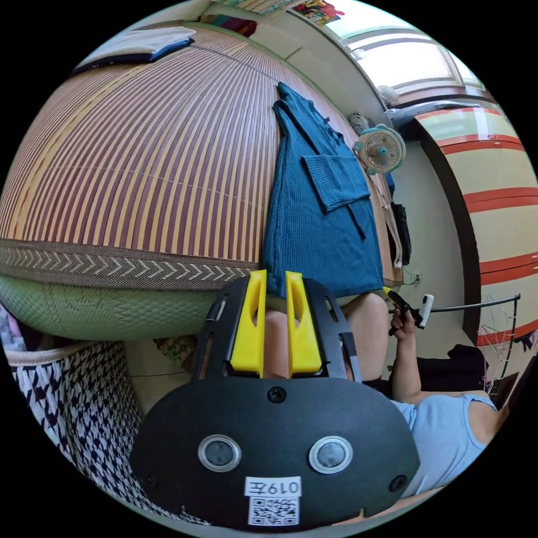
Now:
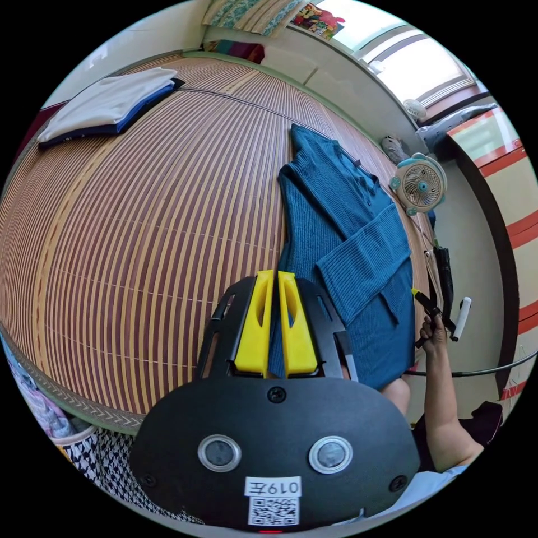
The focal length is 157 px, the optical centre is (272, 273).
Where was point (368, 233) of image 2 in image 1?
[335, 161]
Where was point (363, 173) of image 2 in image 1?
[331, 128]
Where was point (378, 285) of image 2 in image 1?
[345, 196]
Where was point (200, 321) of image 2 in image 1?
[226, 160]
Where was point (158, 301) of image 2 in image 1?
[193, 141]
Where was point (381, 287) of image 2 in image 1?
[348, 200]
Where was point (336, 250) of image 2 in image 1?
[313, 156]
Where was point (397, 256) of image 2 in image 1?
[359, 190]
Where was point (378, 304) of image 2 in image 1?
[347, 213]
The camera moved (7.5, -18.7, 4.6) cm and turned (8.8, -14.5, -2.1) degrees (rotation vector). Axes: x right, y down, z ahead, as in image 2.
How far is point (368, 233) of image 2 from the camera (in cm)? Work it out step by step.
Match in image 1: (335, 161)
Lens distortion: too large to triangulate
Estimated depth: about 34.5 cm
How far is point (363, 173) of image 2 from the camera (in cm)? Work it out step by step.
Match in image 1: (331, 128)
Lens distortion: too large to triangulate
Estimated depth: about 46.2 cm
